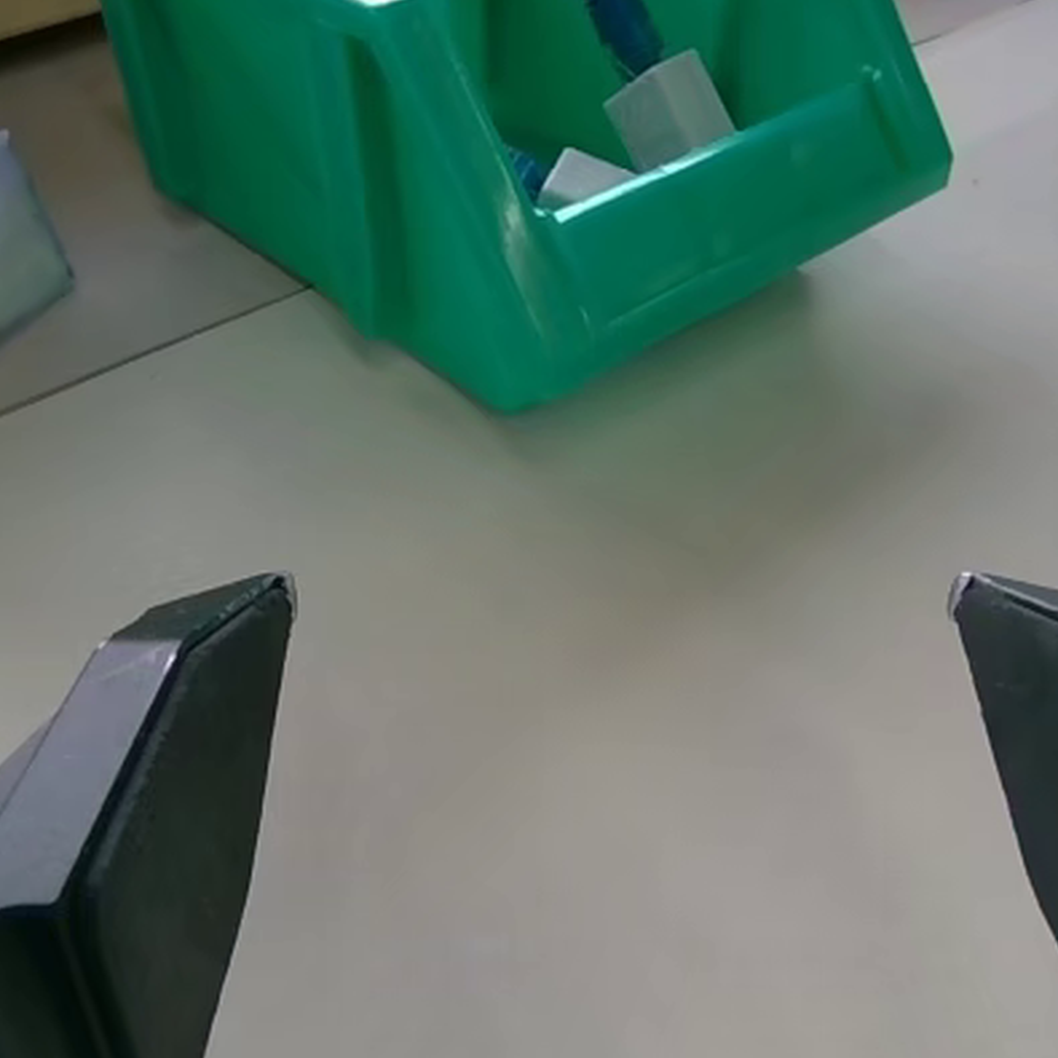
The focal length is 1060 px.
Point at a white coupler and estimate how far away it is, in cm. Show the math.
Location: (668, 108)
Endpoints: (620, 136), (714, 89)
Size in the image = √((714 - 620)² + (136 - 89)²) = 105 px
Physical size ≈ 2.3 cm
Distance from the camera = focal length · physical size / size in the image = 1060 · 2.3 / 105 = 23.2 cm
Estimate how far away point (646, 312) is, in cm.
20.1
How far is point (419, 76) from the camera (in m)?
0.18
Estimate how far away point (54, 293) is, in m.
0.24
